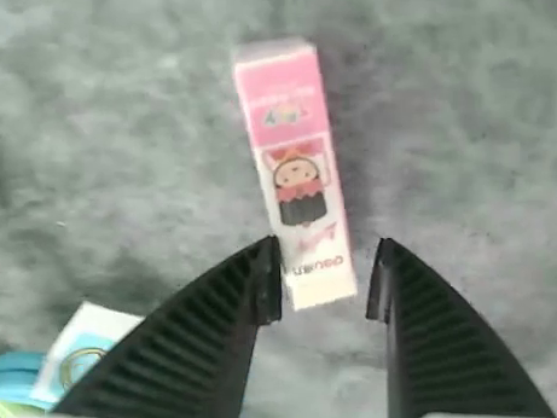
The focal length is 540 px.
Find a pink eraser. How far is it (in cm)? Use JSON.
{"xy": [279, 82], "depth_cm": 10.6}
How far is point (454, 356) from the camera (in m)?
0.092
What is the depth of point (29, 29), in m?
0.121
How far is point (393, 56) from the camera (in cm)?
12.0
